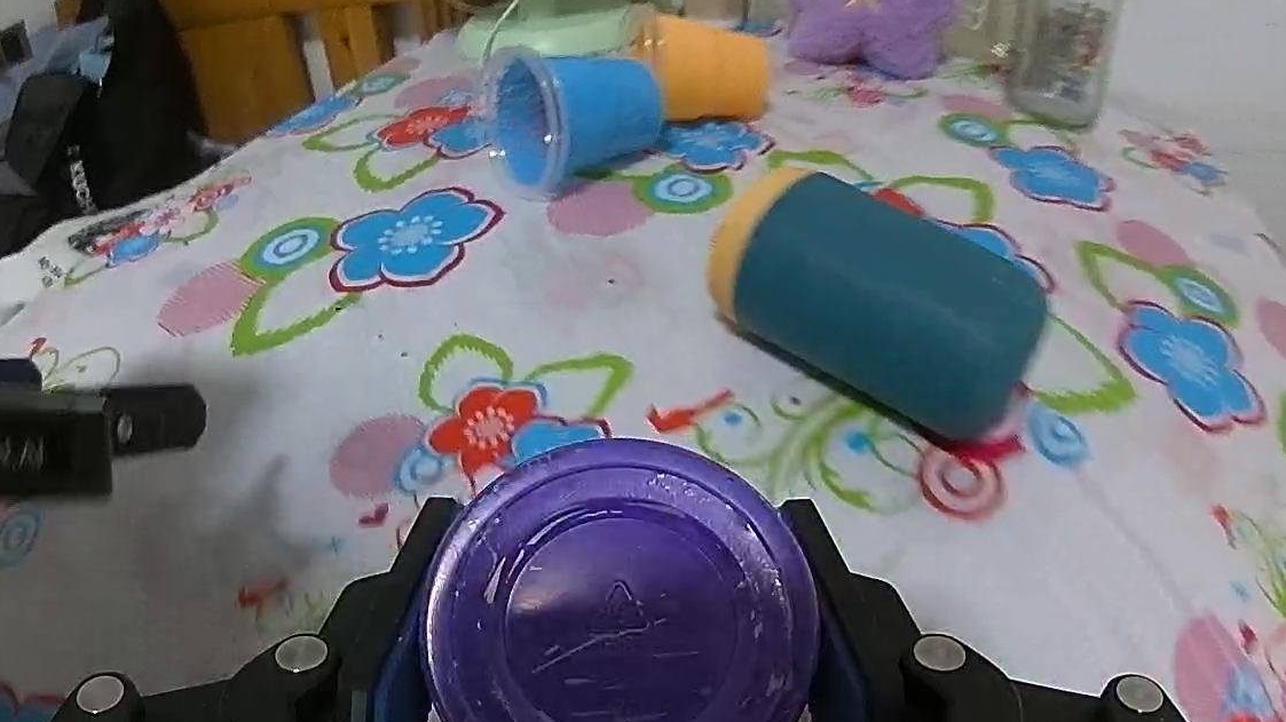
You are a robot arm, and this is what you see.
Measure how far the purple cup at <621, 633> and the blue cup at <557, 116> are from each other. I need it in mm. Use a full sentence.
The real-world distance between the purple cup at <621, 633> and the blue cup at <557, 116> is approximately 268 mm.
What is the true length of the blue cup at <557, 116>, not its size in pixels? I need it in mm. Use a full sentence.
At full length, the blue cup at <557, 116> measures close to 98 mm.
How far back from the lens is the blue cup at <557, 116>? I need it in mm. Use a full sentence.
From the lens, the blue cup at <557, 116> is about 311 mm away.
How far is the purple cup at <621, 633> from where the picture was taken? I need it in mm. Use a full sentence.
Measured from the camera, the purple cup at <621, 633> is 84 mm away.
